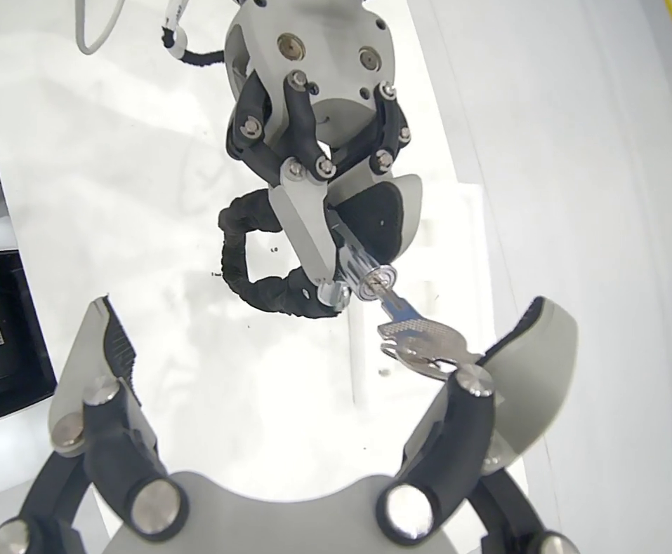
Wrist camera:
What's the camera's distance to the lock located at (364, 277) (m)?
Around 0.146 m.

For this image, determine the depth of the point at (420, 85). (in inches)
Around 20.6 in.

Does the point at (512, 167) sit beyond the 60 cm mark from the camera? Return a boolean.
True

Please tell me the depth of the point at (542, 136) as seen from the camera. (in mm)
Around 1477 mm.

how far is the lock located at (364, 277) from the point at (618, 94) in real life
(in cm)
Around 224.2 cm.

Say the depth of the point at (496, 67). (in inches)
Around 55.7 in.

